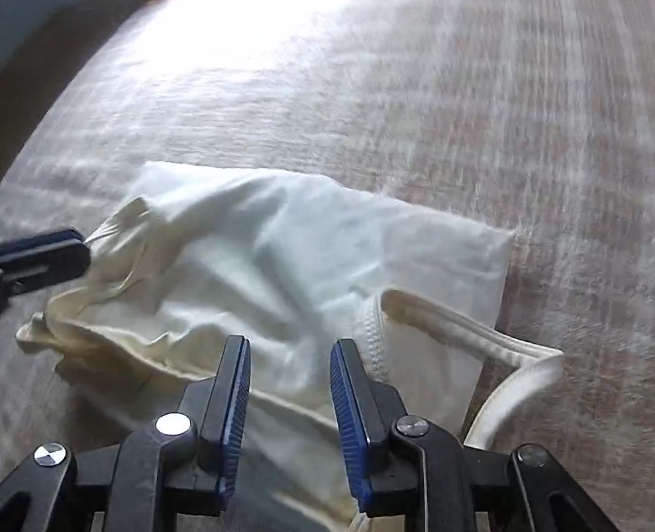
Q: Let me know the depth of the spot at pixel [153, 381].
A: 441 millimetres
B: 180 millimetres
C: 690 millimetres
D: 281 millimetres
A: B
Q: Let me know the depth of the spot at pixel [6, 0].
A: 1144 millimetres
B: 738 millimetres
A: A
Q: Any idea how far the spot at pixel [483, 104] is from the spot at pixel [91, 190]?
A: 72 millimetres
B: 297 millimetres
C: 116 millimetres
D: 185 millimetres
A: B
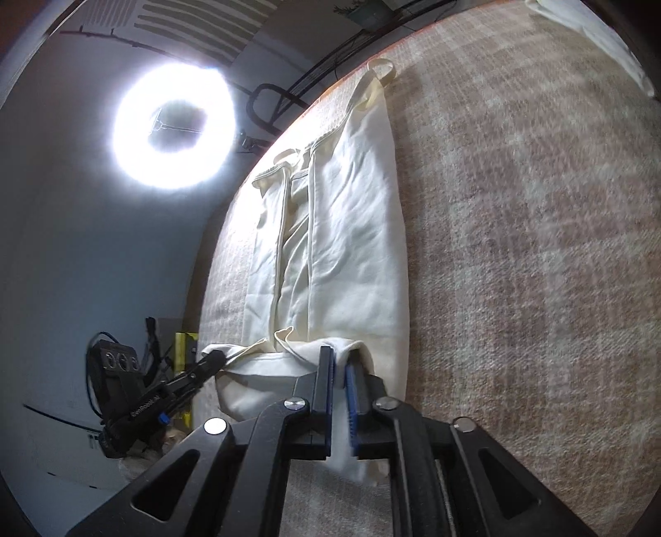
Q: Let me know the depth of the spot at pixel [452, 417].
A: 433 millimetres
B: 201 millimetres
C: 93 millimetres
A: C
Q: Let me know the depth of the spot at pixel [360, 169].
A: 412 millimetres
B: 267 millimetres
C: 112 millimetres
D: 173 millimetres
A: D
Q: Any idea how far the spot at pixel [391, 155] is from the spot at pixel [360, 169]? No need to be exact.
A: 25 millimetres
